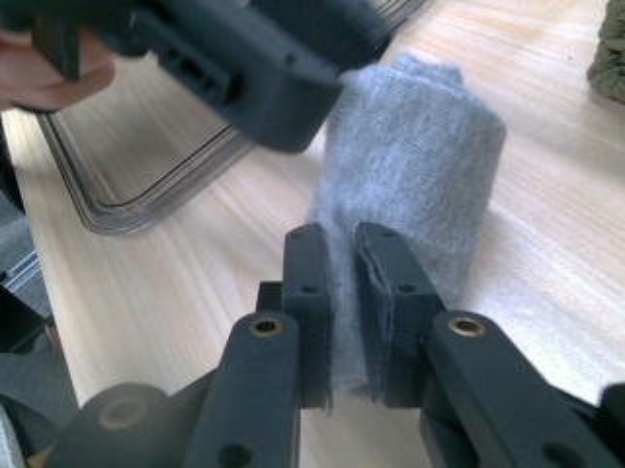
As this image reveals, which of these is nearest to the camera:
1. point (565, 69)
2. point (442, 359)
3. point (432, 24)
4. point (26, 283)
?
point (442, 359)

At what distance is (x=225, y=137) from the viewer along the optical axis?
0.19m

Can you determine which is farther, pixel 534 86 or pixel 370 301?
pixel 534 86

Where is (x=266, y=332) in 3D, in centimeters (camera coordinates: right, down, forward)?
(-0.7, 1.6, 6.8)

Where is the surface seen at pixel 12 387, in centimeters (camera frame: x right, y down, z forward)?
(-17.8, 9.1, 24.6)

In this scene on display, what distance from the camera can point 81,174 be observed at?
0.21 metres

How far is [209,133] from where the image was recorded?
0.641 ft

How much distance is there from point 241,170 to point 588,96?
0.422 feet

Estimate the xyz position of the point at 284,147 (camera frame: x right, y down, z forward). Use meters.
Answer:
(-0.007, -0.020, 0.097)

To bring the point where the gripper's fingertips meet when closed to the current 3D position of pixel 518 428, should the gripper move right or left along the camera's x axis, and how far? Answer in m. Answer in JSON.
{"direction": "right", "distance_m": 0.017}

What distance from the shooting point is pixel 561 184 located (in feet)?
0.43

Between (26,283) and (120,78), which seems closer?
(120,78)

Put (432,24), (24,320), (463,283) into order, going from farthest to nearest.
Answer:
(24,320) → (432,24) → (463,283)

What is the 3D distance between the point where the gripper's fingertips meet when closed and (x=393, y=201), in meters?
0.03

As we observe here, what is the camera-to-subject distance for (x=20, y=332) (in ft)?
1.32

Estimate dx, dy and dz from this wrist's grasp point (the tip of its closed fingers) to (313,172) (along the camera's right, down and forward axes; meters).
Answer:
(-0.006, -0.030, 0.051)

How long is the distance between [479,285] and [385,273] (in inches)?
2.21

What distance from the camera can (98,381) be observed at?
145 millimetres

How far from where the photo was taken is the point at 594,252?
0.12 metres

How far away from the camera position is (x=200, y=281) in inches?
6.07

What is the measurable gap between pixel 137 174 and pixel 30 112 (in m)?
0.05

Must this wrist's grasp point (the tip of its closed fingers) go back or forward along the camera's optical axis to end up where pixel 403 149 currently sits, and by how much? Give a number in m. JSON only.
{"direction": "back", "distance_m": 0.025}

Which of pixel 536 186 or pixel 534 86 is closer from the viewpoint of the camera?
pixel 536 186

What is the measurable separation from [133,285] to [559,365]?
5.64 inches

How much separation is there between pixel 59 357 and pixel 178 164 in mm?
144

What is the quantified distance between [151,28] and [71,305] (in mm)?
126

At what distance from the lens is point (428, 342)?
0.230ft
